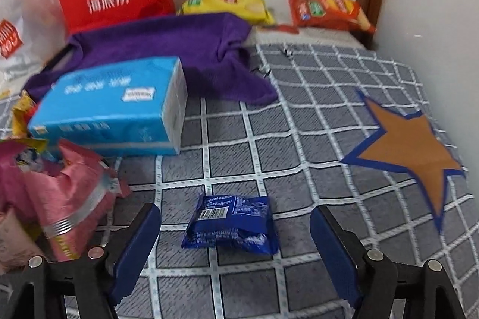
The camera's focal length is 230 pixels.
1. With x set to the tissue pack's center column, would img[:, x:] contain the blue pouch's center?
yes
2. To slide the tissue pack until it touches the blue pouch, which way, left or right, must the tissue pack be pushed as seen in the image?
right
